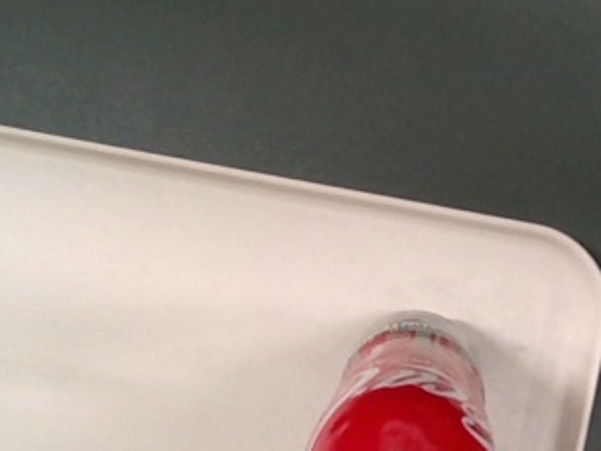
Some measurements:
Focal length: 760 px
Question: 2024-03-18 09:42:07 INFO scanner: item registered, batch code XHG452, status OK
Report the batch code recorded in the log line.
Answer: The batch code in the log line is XHG452.

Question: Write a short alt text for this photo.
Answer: Bottle with red top on pale tray

Question: Depth of the tray seen at column 42, row 343 from the viewer?
Answer: approx. 13.5 inches

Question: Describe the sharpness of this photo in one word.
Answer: Soft

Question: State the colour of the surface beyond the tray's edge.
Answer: The surface beyond the tray is dark grey.

